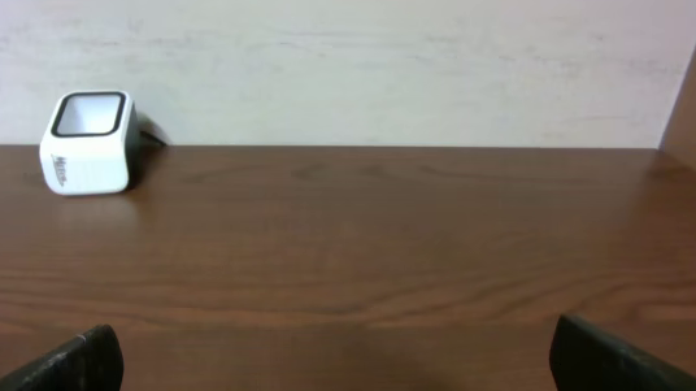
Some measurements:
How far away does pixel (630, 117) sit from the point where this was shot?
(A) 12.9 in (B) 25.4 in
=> B
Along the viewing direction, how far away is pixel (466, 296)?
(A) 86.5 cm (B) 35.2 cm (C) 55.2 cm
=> B
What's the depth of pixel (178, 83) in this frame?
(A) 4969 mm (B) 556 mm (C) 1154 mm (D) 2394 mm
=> B
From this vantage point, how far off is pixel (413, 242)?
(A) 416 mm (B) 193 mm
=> A
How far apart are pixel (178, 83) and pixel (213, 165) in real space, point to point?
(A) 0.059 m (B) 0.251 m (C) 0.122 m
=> C
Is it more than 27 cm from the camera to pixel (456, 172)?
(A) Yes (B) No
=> A
